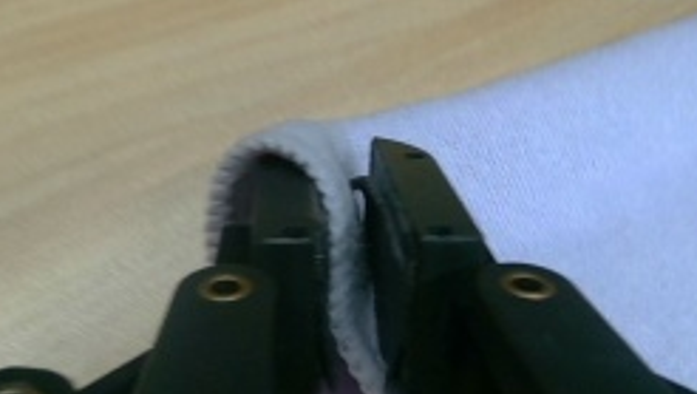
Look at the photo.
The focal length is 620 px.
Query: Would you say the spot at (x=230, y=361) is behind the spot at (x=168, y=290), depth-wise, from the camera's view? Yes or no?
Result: no
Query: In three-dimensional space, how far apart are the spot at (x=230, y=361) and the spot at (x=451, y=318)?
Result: 3.1 centimetres
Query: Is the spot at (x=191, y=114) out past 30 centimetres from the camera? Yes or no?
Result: no
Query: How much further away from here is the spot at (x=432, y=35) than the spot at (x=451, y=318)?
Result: 7.2 centimetres
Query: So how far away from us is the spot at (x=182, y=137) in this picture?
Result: 12.3 centimetres
